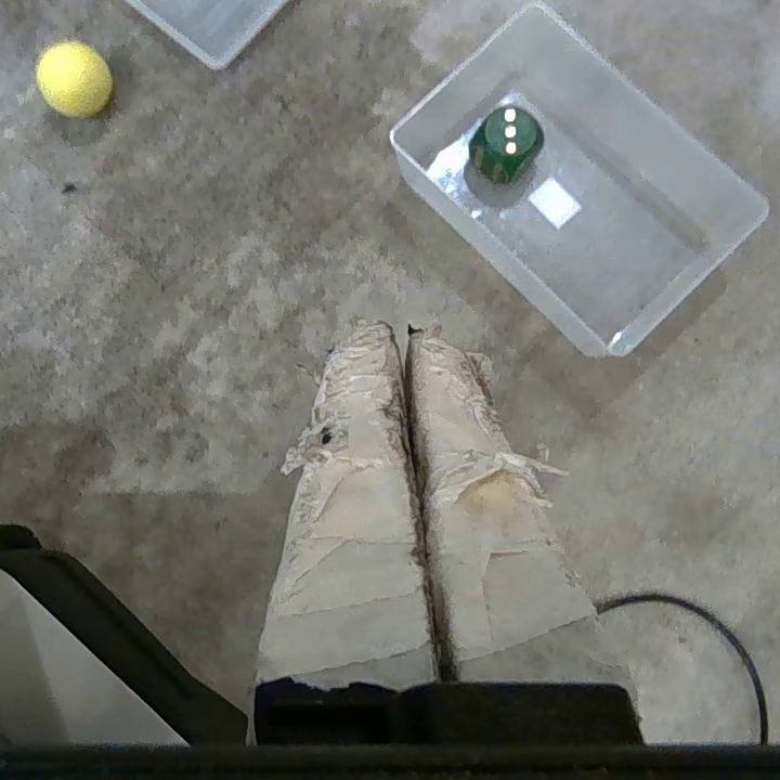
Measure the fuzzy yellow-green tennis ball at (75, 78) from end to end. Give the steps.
Real span ≈ 6.4 cm
Edges: (44, 94), (107, 63)
Span in pixels = √((107 - 44)² + (94 - 63)²) = 70 px
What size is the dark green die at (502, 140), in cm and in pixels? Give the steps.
Real span ≈ 5.4 cm
Edges: (481, 125), (531, 163)
Span in pixels = √((531 - 481)² + (163 - 125)²) = 63 px
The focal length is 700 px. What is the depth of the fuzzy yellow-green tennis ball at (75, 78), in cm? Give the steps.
Distance from the camera = focal length × real span / span in pixels = 700 × 6.4 / 70 = 64.0 cm
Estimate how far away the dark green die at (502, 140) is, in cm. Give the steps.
Distance from the camera = focal length × real span / span in pixels = 700 × 5.4 / 63 = 60.0 cm
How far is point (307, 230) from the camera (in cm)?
65.1
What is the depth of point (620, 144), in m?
0.636
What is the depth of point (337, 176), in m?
0.656
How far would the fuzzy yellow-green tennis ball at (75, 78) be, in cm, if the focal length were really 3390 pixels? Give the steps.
Distance from the camera = focal length × real span / span in pixels = 3390 × 6.4 / 70 = 309.9 cm
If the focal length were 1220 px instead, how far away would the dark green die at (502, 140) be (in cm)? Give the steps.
Distance from the camera = focal length × real span / span in pixels = 1220 × 5.4 / 63 = 104.6 cm
